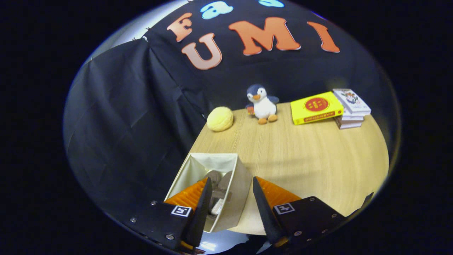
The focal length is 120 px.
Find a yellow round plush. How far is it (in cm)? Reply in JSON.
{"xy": [220, 119], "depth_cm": 63.9}
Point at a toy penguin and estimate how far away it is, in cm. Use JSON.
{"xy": [262, 103], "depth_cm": 55.0}
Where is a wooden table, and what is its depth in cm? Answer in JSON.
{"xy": [311, 156], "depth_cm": 35.7}
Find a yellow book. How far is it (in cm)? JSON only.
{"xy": [316, 107], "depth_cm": 42.9}
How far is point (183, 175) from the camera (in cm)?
35.3
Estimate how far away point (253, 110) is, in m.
0.608
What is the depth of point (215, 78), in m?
0.778
